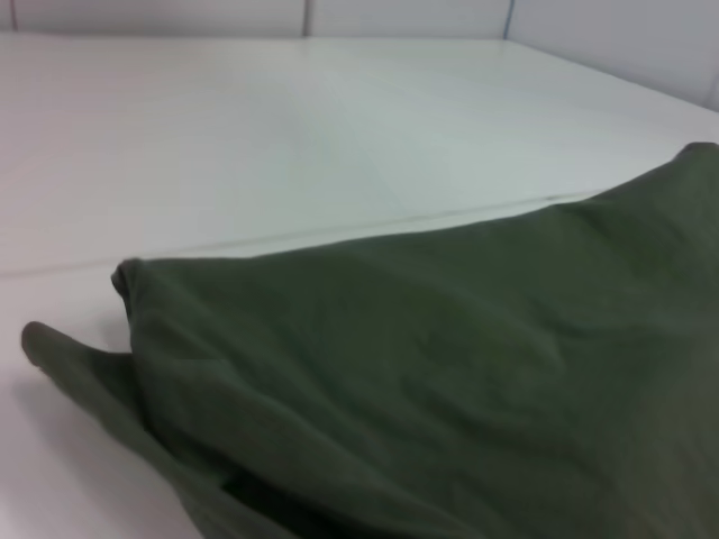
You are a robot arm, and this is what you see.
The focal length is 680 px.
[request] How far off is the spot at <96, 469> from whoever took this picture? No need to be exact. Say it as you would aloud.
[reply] Two hundred fifty-five millimetres.
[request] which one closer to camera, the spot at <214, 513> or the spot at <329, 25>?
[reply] The spot at <214, 513>.
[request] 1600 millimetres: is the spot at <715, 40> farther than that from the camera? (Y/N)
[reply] N.
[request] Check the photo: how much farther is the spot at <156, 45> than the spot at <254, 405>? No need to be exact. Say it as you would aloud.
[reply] Six hundred eighteen millimetres.
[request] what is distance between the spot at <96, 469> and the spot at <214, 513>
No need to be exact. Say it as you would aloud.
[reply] Fifty-eight millimetres.
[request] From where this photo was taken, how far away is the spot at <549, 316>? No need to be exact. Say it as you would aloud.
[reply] Three hundred fifty-one millimetres.
